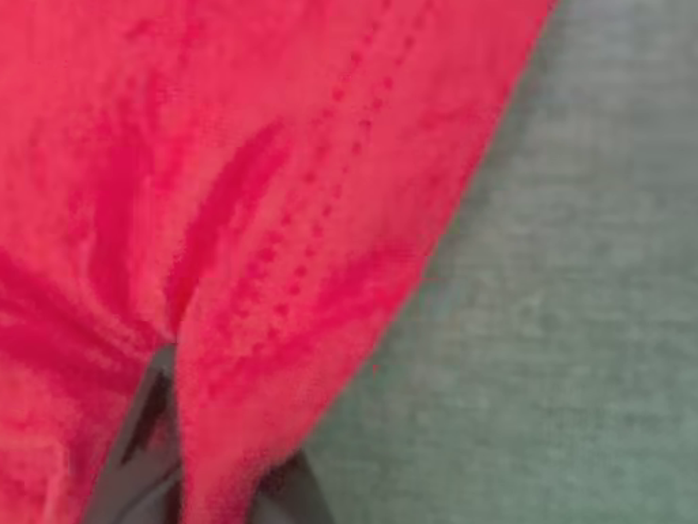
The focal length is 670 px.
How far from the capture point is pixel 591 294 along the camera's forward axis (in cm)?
9.7

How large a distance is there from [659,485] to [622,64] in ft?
0.180

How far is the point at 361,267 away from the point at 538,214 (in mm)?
25

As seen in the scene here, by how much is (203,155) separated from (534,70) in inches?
1.81

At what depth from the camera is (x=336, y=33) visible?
0.093m

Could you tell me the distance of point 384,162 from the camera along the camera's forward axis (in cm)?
9.2

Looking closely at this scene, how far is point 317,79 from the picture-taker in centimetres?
9.4

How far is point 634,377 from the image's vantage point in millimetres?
96

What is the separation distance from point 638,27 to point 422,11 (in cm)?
2.8

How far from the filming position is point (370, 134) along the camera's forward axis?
0.092m

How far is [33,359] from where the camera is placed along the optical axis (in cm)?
10.7

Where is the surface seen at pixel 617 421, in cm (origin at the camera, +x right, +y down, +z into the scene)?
(3.5, 2.2, 9.7)

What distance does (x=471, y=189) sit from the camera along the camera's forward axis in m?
0.099

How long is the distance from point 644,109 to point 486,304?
0.101 feet

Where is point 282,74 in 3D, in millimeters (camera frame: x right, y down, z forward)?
(-10, -26, 96)

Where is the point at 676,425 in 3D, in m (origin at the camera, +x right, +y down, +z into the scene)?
(0.042, 0.022, 0.096)

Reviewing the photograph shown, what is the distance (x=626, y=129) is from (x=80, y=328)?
0.282 feet

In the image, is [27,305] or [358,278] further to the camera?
[27,305]

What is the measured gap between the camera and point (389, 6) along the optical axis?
9.0cm
